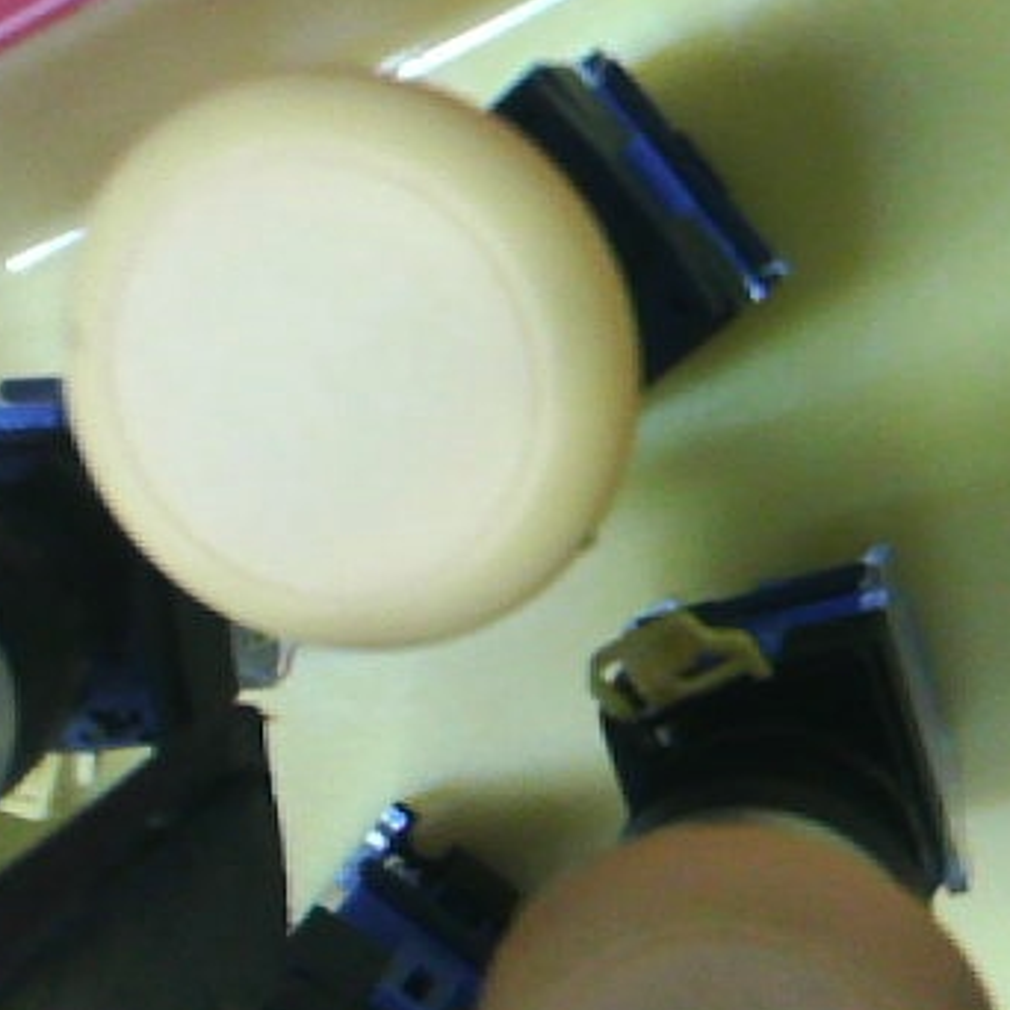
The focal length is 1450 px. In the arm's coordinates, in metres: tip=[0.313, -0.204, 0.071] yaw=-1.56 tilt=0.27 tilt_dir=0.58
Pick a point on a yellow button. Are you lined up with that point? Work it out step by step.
Yellow button: at (352, 364)
Where the gripper would land: (739, 805)
Offset right in the image ~ -0.021 m
Offset up in the image ~ 0.038 m
Image right, in the arm's axes = (cos(yaw), sin(yaw)) = (cos(-1.56), sin(-1.56)) = (0.011, -1.000)
Image up, in the arm's axes = (-sin(yaw), cos(yaw)) = (1.000, 0.011)
Move = offset right * image right + offset up * image up = -0.021 * (0.011, -1.000) + 0.038 * (1.000, 0.011) = (0.038, 0.021) m
Target = tip + move = (0.313, -0.204) + (0.038, 0.021) = (0.351, -0.183) m
Length of the move = sqrt(0.038**2 + 0.021**2) = 0.043 m
Lined up (within 0.02 m)? 0.043 >= 0.02, so no
